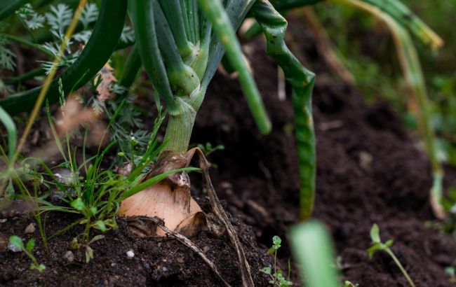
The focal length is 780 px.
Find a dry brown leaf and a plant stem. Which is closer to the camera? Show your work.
Dry brown leaf: pixel (105, 83), depth ≈ 77.6 cm
Plant stem: pixel (179, 128), depth ≈ 68.3 cm
Compare the depths: 68.3 < 77.6
Closer to the camera: plant stem
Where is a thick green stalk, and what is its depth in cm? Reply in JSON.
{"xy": [174, 57], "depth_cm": 65.4}
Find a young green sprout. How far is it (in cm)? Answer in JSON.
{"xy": [27, 251], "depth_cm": 61.8}
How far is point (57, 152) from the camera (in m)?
0.783
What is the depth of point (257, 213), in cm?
88.8
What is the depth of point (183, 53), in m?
0.666
